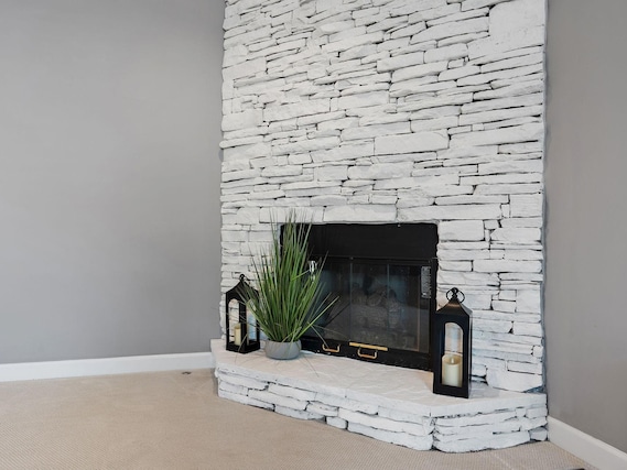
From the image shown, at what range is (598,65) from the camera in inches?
81.4

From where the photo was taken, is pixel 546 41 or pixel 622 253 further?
pixel 546 41

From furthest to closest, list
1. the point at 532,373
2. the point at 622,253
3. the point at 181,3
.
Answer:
the point at 181,3 > the point at 532,373 > the point at 622,253

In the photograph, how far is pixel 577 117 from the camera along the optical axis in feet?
7.15

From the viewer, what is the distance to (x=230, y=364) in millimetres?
2756

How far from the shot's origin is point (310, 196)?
3020 millimetres

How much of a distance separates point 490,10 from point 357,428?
6.61ft

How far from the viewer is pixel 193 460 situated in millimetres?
2030

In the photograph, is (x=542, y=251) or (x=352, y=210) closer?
(x=542, y=251)

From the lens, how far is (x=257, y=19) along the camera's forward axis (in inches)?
128

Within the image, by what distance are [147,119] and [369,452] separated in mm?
2364

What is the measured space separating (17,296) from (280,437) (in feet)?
6.08

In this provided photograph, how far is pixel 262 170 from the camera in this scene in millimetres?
3192

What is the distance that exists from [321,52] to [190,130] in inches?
39.2

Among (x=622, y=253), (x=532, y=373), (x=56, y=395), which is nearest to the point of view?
(x=622, y=253)

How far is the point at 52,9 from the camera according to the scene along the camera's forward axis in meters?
3.10

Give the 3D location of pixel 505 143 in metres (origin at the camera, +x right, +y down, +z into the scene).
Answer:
(0.87, -0.42, 2.42)

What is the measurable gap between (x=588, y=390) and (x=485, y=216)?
838mm

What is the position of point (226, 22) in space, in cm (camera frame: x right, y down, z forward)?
(-57, -138, 339)

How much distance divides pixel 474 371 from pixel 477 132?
44.2 inches

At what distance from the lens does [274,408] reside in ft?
8.57

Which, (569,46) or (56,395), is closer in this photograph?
(569,46)

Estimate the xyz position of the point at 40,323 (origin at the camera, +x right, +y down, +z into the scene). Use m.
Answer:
(-1.63, 0.53, 3.08)
